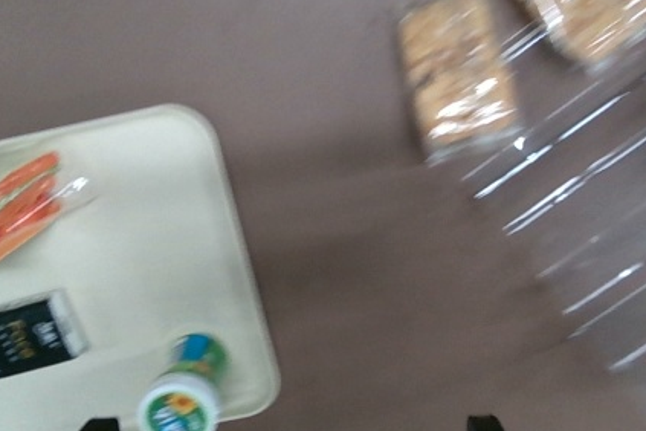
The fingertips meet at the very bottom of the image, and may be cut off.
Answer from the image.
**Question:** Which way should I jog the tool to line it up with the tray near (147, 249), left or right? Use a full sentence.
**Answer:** The tray near (147, 249) lies to the gripper's left.

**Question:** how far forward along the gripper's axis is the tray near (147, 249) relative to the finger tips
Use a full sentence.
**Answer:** In the pointing direction, the distance still to close between the jaws and the tray near (147, 249) is 31.2 centimetres.

